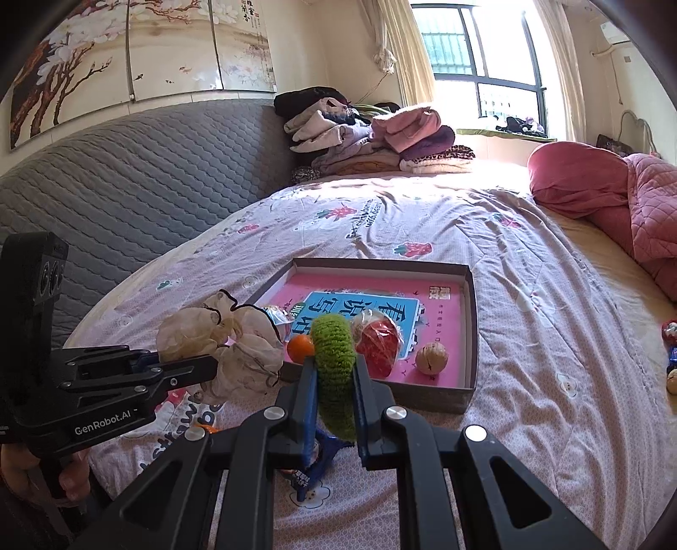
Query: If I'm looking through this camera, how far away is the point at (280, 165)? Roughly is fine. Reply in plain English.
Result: I'd say 128 cm.
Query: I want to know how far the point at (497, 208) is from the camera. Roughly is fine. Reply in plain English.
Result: Close to 55 cm.
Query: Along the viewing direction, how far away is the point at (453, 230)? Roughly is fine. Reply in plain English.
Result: That's 51 cm.
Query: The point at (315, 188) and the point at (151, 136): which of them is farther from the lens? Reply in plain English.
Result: The point at (315, 188).
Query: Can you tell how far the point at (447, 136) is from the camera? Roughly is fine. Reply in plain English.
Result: 97 cm.
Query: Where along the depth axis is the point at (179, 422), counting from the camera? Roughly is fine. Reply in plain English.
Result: Maybe 23 cm.
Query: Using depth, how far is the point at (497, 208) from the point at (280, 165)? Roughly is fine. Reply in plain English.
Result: Estimated: 113 cm.
